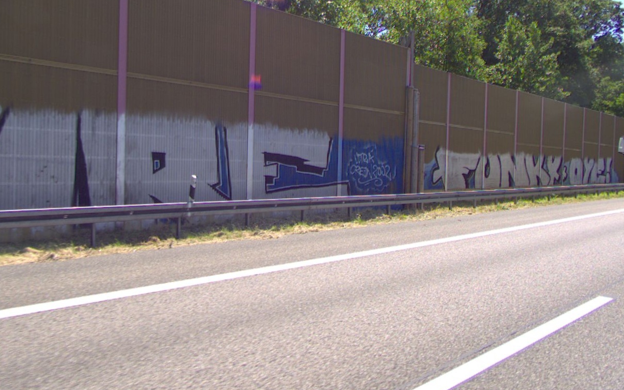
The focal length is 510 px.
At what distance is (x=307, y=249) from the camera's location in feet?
31.6

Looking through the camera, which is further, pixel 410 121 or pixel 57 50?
pixel 410 121

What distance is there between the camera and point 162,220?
12.3 m

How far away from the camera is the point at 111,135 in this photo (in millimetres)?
11155

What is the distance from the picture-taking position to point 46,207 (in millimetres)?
10162

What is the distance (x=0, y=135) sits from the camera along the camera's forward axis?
937 cm

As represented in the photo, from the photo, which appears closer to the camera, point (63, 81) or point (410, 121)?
point (63, 81)

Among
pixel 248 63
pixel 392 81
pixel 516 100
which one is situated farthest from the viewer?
pixel 516 100

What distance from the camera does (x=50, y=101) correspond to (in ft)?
33.1

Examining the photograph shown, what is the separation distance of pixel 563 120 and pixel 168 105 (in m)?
31.9

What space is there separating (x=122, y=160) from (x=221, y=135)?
2.93 meters

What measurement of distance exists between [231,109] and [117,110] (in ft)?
11.1

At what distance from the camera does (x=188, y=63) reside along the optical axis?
1262 centimetres

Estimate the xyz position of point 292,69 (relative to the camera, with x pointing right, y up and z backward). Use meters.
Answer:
(-0.60, 3.63, -15.35)

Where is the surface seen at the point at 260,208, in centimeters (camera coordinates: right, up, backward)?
(-126, -31, -1228)

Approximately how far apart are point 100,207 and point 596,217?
15461 millimetres

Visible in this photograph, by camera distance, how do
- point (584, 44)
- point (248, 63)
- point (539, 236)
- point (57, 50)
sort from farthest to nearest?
point (584, 44), point (248, 63), point (539, 236), point (57, 50)

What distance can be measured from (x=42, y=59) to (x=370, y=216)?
10.3 m

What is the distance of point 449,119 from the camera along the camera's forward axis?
25601 millimetres

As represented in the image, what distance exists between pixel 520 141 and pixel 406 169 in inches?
568

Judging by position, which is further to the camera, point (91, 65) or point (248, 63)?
point (248, 63)

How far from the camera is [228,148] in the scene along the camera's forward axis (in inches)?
542

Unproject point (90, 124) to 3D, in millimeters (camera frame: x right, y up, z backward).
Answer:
(-4863, 1477, -10735)
